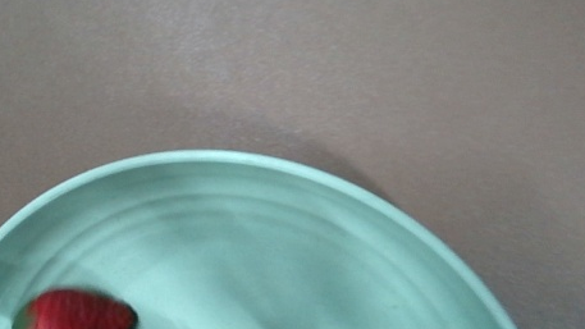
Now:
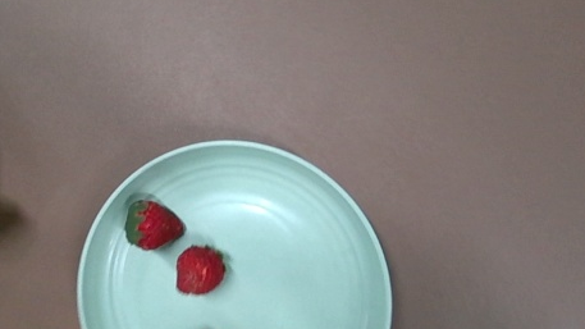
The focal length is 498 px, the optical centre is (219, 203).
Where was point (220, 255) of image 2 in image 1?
out of view
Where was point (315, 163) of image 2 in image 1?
[408, 206]
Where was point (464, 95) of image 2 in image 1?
out of view
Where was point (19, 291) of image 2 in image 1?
out of view
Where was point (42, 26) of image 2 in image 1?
out of view
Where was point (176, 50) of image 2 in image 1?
out of view
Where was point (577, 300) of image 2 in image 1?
out of view
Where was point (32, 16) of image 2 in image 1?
out of view
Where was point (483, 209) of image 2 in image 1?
out of view
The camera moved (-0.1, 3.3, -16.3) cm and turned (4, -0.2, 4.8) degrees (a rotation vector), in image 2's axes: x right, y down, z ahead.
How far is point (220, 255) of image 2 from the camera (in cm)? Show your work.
In image 1: out of view, so can't triangulate
Depth by eye ≈ 32.1 cm
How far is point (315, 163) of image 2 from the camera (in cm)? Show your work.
In image 1: (408, 206)
Lens distortion: small
Without the rotation = (408, 206) rotated by (-4, 0.2, -4.8) degrees = (411, 225)
Parallax in x = 411 - 315 = 96 px
Pixels from centre = 411 - 219 = 192 px
Depth = (focal length × move right - pixels from centre × move ahead) / parallax = (498 × (-0.1) - 192 × (-16.3)) / 96 = (-49.8 - (-3129.6)) / 96 = 3079.8 / 96 = 32.1 cm
